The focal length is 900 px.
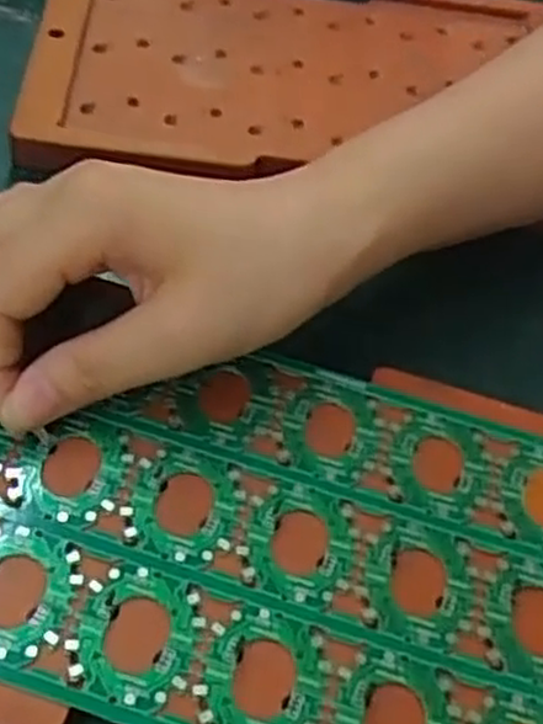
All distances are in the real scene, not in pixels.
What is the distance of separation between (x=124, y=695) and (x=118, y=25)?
0.914ft

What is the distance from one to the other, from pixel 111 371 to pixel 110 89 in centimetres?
15.9

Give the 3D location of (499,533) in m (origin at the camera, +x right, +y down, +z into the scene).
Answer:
(0.066, 0.050, 0.267)

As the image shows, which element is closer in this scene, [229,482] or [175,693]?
[175,693]

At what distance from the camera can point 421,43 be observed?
0.412 metres

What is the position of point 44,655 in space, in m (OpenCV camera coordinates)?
(-0.057, 0.074, 0.226)

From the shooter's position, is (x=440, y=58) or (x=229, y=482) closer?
(x=229, y=482)

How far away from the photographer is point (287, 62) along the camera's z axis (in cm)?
38.7

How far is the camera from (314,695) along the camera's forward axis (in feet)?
0.759

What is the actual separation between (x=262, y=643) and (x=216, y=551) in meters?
0.028

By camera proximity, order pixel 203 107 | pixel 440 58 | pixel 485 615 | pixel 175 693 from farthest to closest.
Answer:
pixel 440 58 → pixel 203 107 → pixel 485 615 → pixel 175 693

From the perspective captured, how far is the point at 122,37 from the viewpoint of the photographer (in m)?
0.377

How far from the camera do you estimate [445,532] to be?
264 mm

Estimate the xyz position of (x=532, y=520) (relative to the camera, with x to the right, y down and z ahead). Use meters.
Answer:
(0.076, 0.046, 0.270)

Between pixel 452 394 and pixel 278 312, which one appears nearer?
pixel 278 312

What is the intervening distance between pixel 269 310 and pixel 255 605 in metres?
0.080

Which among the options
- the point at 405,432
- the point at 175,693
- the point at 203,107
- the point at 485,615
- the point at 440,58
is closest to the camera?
the point at 175,693

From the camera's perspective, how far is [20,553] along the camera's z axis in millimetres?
239

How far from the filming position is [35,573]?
237mm

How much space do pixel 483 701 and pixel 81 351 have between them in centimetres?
14.0

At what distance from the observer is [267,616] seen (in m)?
0.241

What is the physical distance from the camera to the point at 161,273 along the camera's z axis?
0.244 metres

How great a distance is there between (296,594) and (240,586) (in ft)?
0.050
